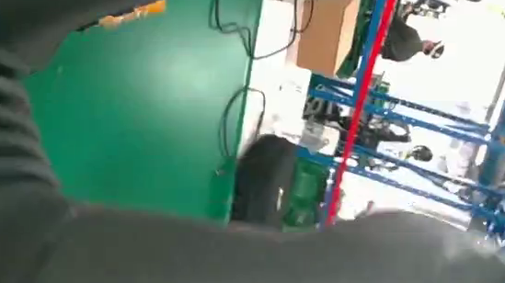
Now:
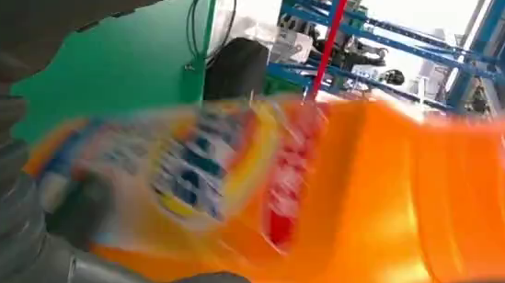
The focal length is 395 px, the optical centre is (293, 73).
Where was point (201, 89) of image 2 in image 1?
[232, 191]
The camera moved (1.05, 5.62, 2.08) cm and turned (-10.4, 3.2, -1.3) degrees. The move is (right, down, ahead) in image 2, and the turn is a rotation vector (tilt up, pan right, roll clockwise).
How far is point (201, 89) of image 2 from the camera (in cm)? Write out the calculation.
Same point in image 1: (232, 191)
Lens distortion: small
Without the rotation = (232, 191) rotated by (10.4, -3.2, 1.3) degrees = (210, 115)
Shift in y = 115 - 89 = 26 px
Pixels from centre = 115 - 73 = 42 px
Depth = (focal length * move down - pixels from centre * move ahead) / shift = (395 * 5.62 - 42 * 2.08) / 26 = (2219.9 - 87.36) / 26 = 2132.54 / 26 = 82.0 cm
